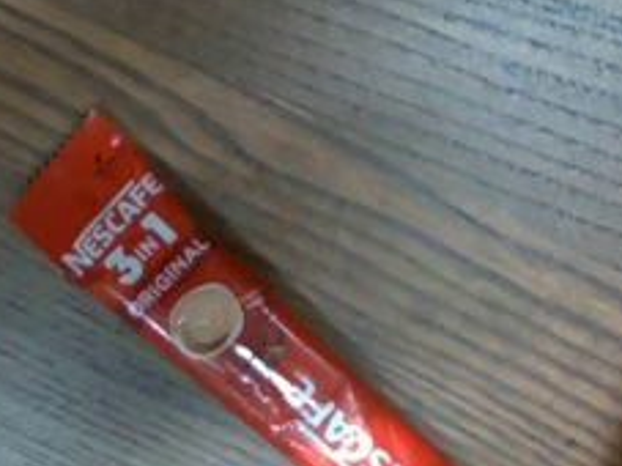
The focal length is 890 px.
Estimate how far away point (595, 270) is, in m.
0.210
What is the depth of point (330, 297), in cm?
21.8
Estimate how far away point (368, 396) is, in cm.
21.8
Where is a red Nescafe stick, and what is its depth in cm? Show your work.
Position in the image: (100, 209)
Opposite edges: (238, 413), (315, 335)
Size in the image = sqrt((315 - 238)**2 + (413 - 335)**2) = 110 px
Real size ~ 2.6 cm
Depth = focal length * real size / size in the image = 890 * 2.6 / 110 = 21.0 cm
